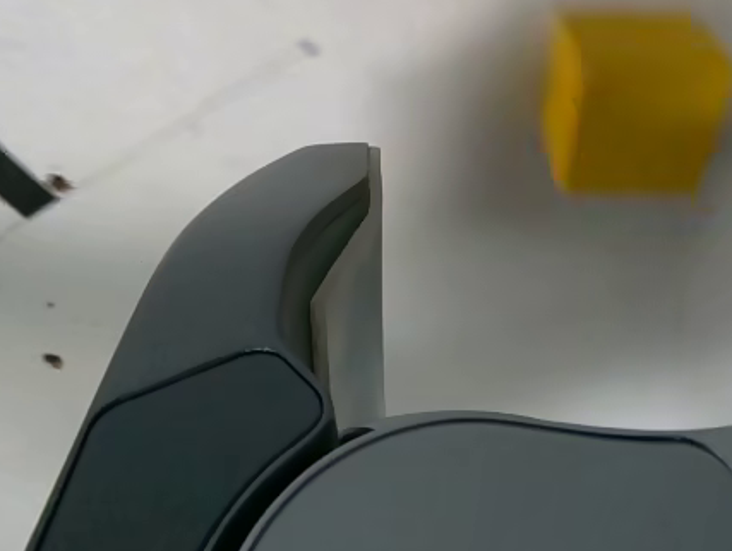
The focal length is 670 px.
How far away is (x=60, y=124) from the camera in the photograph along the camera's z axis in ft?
0.758

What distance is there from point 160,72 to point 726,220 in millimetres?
207

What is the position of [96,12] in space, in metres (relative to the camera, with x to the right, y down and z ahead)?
(-0.085, -0.083, 0.204)

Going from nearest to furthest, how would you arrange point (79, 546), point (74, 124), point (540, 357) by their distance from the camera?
point (79, 546) → point (74, 124) → point (540, 357)

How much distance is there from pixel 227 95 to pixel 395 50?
0.058 meters

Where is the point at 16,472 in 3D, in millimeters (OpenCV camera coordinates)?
(-198, 112, 381)

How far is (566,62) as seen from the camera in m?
0.188

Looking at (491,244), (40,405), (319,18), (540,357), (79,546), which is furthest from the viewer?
(40,405)

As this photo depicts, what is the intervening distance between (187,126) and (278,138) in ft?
0.105

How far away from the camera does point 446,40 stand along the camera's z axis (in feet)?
0.673

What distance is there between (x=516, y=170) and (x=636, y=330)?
9.7cm

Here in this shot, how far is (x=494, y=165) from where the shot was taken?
0.769 ft

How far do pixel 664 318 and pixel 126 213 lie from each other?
22.0 centimetres

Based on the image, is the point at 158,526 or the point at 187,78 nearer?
the point at 158,526

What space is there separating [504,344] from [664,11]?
148mm

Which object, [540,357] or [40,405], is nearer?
[540,357]

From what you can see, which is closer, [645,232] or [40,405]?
[645,232]

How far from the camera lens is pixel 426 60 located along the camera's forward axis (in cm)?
21.0

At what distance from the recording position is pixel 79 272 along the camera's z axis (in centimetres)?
27.7

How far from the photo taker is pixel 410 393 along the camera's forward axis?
316mm

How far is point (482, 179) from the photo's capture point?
0.238m

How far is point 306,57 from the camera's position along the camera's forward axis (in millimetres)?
211

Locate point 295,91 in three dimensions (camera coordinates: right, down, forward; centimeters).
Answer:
(-2.3, -6.1, 21.9)
